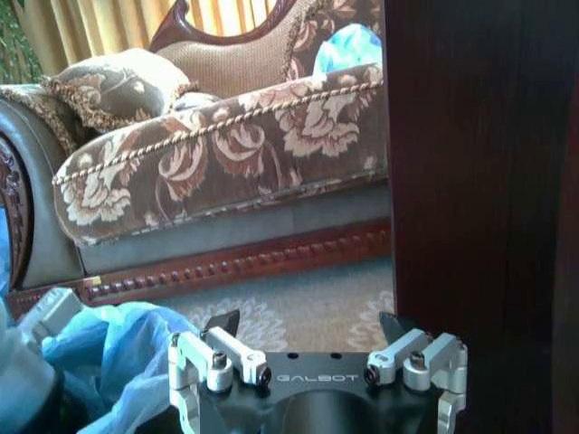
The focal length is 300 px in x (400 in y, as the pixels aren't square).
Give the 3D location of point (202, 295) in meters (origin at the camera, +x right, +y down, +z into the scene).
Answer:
(-0.321, 0.191, 1.035)

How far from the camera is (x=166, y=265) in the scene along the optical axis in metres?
0.901

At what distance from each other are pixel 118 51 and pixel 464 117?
8.537 ft

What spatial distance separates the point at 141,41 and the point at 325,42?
182.0 cm

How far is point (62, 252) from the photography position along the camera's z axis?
35.16 inches

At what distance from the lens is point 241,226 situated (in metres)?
0.867

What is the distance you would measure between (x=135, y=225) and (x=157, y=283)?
18.2cm

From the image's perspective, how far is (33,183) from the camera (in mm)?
842

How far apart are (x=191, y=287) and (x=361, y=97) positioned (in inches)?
25.52

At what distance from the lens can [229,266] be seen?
34.99 inches

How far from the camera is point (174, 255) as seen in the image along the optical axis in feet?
2.956

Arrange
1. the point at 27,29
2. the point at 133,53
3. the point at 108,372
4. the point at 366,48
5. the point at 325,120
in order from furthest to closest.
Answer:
the point at 27,29 → the point at 133,53 → the point at 366,48 → the point at 325,120 → the point at 108,372

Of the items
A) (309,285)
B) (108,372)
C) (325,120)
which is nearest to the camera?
(108,372)

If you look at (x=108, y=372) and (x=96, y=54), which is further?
(x=96, y=54)

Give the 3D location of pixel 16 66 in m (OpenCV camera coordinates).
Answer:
(-1.941, -0.826, 2.046)

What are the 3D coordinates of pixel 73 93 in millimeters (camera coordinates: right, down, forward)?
(-657, -291, 869)

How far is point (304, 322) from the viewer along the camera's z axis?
822mm

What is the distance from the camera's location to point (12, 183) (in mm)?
833

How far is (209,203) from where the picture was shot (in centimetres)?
76.5

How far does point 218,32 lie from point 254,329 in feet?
6.411

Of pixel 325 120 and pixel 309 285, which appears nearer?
pixel 325 120

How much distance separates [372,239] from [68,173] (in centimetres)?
85.2

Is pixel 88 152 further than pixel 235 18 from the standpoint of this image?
No
